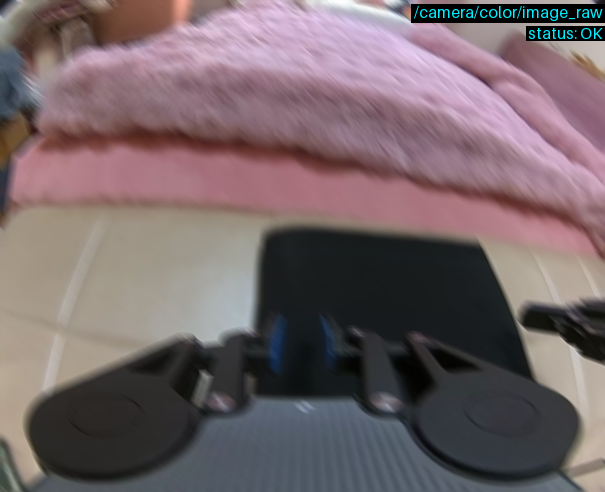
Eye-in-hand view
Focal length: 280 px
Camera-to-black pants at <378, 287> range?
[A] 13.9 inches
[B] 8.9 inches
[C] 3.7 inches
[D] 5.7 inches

[B]

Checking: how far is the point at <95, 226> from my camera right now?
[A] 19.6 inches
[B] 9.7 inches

[B]

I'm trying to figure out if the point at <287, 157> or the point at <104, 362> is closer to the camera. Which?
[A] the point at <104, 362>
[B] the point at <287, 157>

[A]

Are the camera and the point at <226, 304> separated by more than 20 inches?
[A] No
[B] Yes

[A]

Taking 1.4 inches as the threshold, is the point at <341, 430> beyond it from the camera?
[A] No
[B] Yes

[B]

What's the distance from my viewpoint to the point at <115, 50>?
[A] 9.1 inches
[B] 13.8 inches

[A]

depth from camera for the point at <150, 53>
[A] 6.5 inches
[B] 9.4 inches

[B]

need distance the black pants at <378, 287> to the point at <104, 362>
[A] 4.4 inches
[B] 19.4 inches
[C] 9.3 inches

[C]

